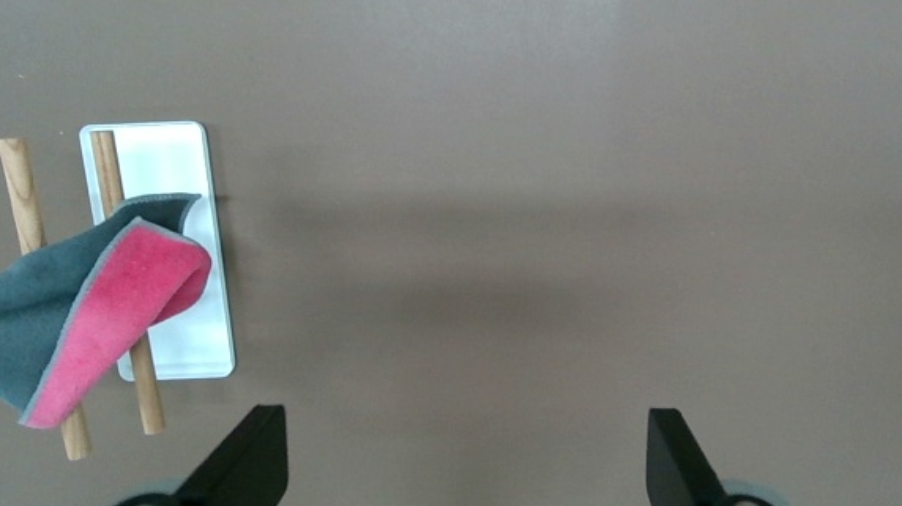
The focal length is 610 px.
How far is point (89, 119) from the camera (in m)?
0.528
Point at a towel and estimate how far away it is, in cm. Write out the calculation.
Pixel: (79, 300)
Endpoints: (51, 244), (136, 340)
Apparent size = sqrt((136 - 51)**2 + (340 - 244)**2) = 128 px
Physical size ~ 8.6 cm
Depth = focal length * physical size / apparent size = 610 * 8.6 / 128 = 41.0 cm
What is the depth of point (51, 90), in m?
0.523
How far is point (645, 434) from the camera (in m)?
0.597
